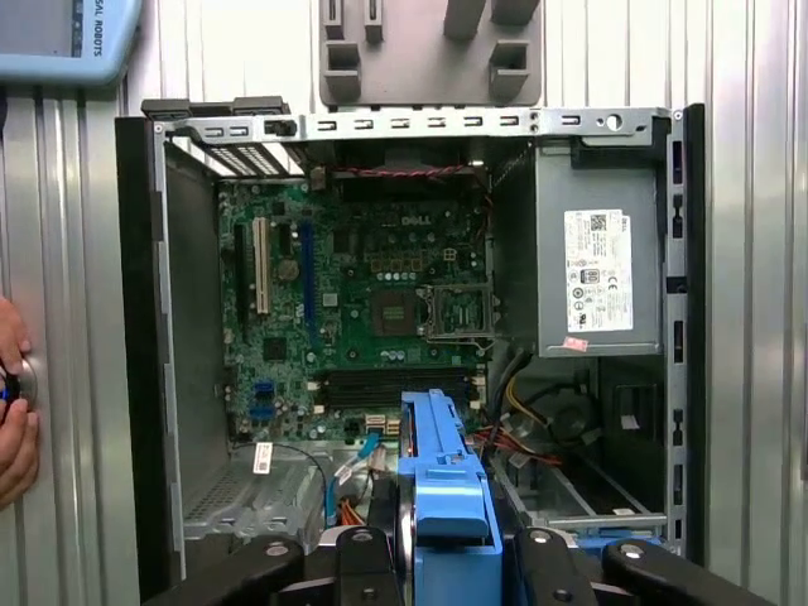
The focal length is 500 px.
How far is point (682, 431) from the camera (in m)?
0.313
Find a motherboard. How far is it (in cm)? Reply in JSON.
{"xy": [357, 302], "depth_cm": 45.8}
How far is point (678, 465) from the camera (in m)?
0.314
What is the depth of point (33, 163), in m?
0.471
